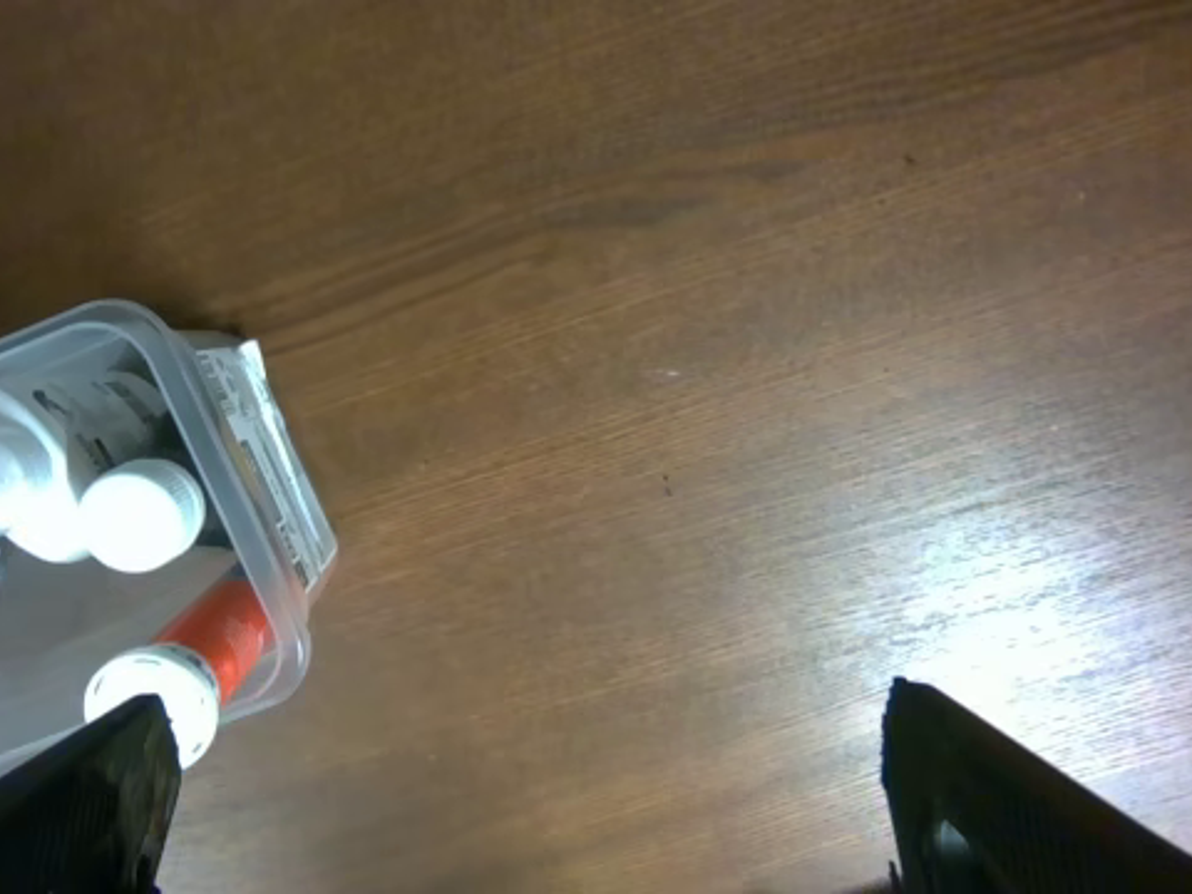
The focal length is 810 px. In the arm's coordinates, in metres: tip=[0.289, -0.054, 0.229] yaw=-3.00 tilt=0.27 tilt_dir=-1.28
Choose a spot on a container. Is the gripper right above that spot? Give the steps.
Container: at (48, 619)
Spot straight below the gripper: (523, 438)
Gap right in the picture ~ -0.211 m
Gap up in the picture ~ -0.084 m
Picture right, in the arm's axes = (cos(yaw), sin(yaw)) = (cos(-3.00), sin(-3.00)) = (-0.990, -0.141)
Picture up, in the arm's axes = (-sin(yaw), cos(yaw)) = (0.141, -0.990)
Move = gap right * picture right + gap up * picture up = -0.211 * (-0.990, -0.141) + (-0.084) * (0.141, -0.990) = (0.197, 0.113) m
Goal = tip + move = (0.289, -0.054) + (0.197, 0.113) = (0.486, 0.059) m
Distance to move = sqrt(0.197**2 + 0.113**2) = 0.227 m
Lined up (within 0.02 m)? 0.227 >= 0.02, so no
